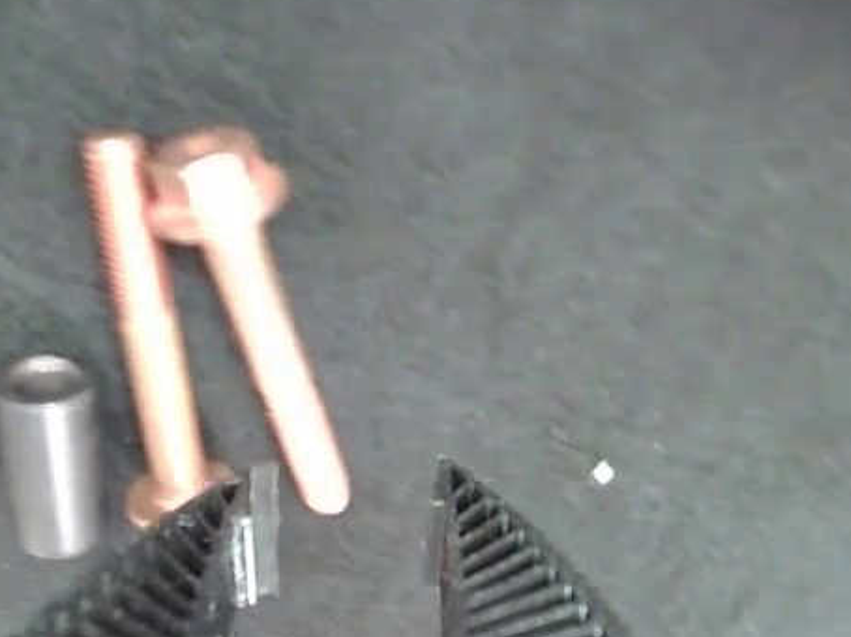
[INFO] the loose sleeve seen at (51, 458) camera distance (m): 0.15
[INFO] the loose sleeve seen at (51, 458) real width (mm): 18
